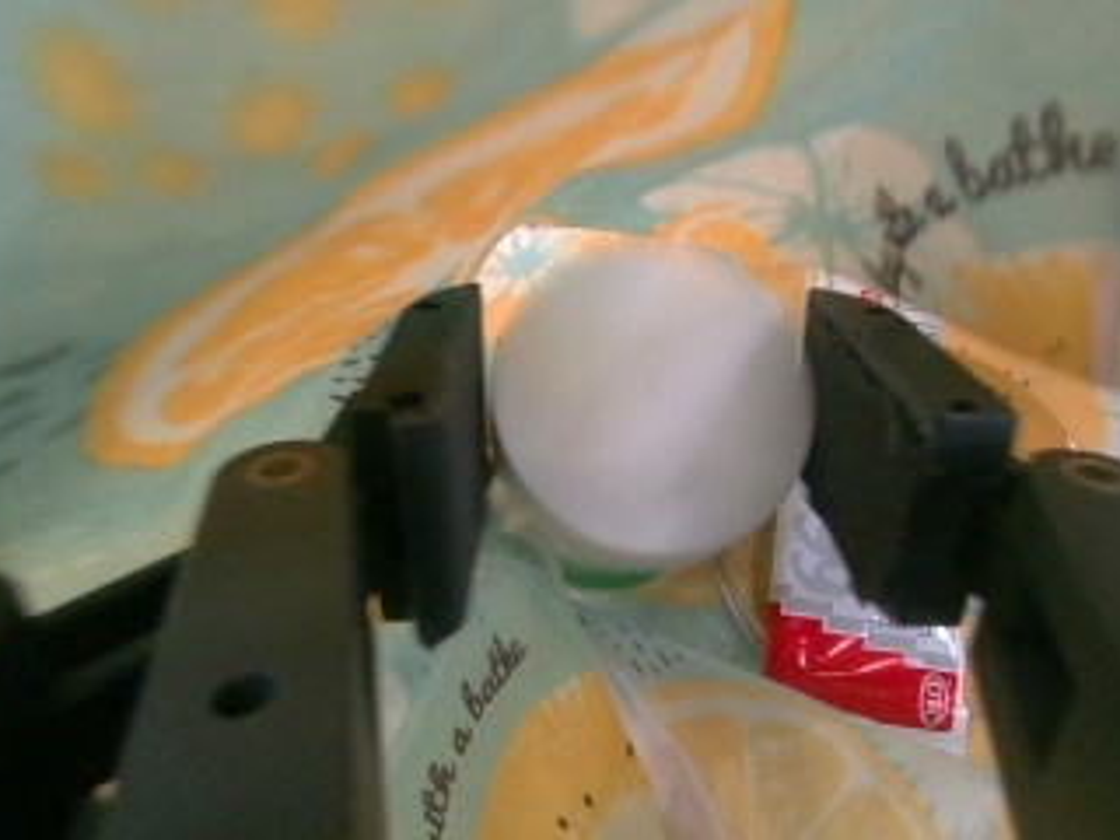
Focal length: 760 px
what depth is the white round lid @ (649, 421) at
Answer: 98 mm from the camera.
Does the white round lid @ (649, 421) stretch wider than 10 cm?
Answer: no
